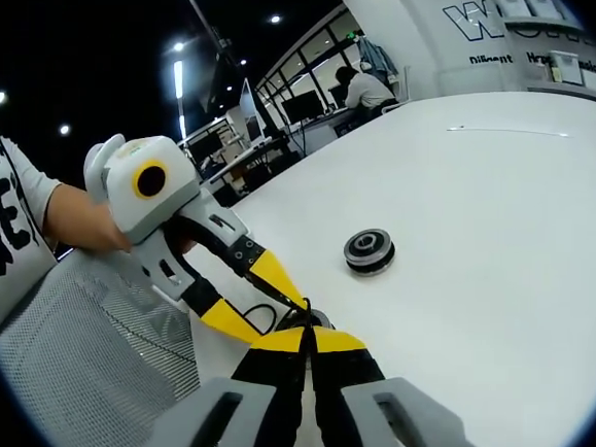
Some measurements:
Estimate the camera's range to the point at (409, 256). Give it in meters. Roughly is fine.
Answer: approx. 0.16 m
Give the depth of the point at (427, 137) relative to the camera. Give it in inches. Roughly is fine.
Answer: approx. 15 in
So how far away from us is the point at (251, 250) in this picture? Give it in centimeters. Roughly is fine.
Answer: approx. 15 cm
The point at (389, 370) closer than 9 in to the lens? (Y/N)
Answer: Y
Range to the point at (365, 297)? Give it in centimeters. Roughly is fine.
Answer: approx. 15 cm
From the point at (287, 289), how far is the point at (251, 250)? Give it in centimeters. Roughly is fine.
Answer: approx. 4 cm
